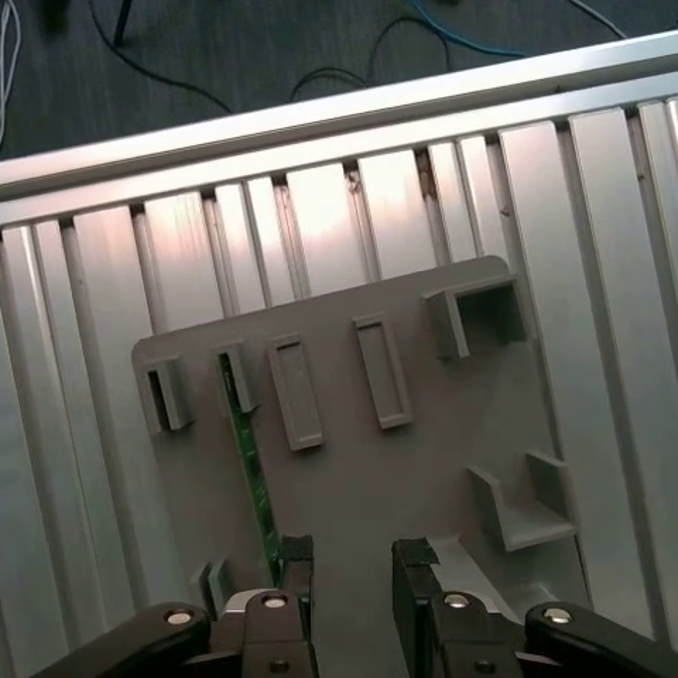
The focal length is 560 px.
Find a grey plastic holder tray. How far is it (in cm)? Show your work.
Pixel: (391, 396)
Edge pixels: (176, 530), (550, 439)
Apparent span = sqrt((550 - 176)^2 + (530 - 439)^2) = 385 px
Physical span: about 20.5 cm
Distance from the camera = focal length * physical span / apparent span = 560 * 20.5 / 385 = 29.8 cm
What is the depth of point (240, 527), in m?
0.30
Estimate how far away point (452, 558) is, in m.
0.28
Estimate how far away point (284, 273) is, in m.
0.31
